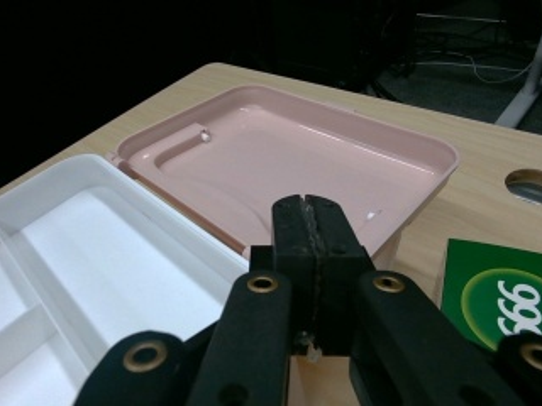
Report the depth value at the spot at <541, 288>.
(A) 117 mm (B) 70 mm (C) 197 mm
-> C
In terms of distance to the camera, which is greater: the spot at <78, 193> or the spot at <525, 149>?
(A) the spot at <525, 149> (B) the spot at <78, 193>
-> A
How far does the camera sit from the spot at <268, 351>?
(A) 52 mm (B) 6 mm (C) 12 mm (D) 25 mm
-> A
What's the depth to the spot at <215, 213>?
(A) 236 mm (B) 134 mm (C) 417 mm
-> A
